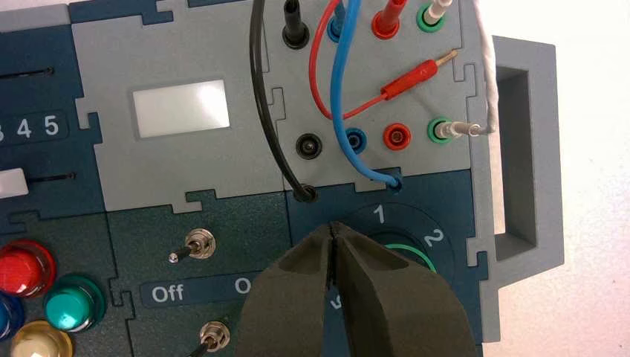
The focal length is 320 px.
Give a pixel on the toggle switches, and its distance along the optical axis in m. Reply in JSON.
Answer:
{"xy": [199, 246], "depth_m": 0.170}

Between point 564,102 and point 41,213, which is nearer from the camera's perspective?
point 41,213

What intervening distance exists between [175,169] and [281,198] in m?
0.059

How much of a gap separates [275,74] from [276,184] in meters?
0.058

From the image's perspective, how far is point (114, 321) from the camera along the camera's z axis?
17.8cm

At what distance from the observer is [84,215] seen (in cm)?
17.3

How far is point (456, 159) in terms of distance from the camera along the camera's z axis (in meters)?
0.166

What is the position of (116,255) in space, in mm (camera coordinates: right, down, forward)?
(-110, 44, 174)

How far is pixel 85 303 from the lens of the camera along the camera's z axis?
170 mm

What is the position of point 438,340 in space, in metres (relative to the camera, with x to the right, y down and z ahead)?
(0.028, 0.036, 0.070)

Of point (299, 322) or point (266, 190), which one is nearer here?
point (299, 322)

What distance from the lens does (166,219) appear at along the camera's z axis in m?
0.172

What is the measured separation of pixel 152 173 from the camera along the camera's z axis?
0.170 meters

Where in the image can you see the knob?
(407,253)

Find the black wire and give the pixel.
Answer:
(259, 111)

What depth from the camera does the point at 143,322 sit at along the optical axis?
17.8cm

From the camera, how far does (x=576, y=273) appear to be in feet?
0.852

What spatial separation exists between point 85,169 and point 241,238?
9.2 centimetres

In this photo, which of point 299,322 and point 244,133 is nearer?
point 299,322

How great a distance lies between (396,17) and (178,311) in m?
0.190
